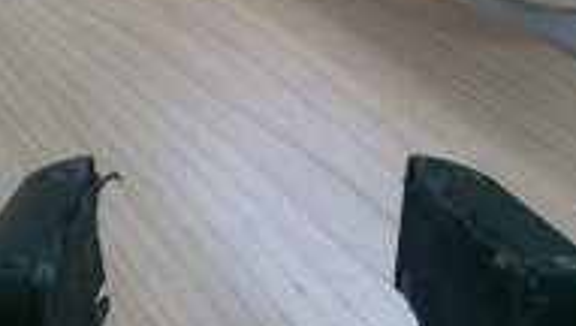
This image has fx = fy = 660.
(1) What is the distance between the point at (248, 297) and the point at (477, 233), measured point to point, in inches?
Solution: around 4.4 inches
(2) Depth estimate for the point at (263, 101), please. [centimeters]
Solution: around 22.0 centimeters
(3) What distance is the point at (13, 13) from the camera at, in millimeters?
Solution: around 257 millimeters
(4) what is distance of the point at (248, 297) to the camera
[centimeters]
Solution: around 18.5 centimeters
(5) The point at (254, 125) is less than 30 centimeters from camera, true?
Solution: yes
